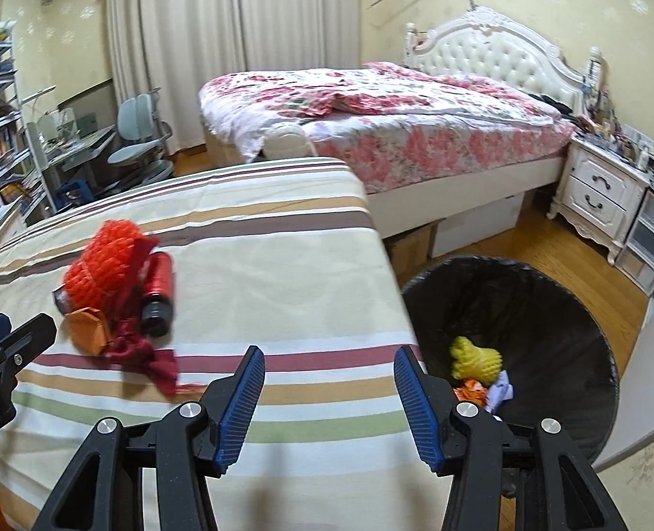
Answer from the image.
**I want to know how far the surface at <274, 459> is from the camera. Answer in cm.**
11.5 cm from the camera.

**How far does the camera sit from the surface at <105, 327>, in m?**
Estimated at 0.152 m.

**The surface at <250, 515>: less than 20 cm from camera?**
yes

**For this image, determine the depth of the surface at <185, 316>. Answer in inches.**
Depth: 7.2 in.

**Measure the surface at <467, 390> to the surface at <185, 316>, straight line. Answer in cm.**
That's roughly 30.5 cm.

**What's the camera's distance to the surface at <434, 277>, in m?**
That's 0.308 m.

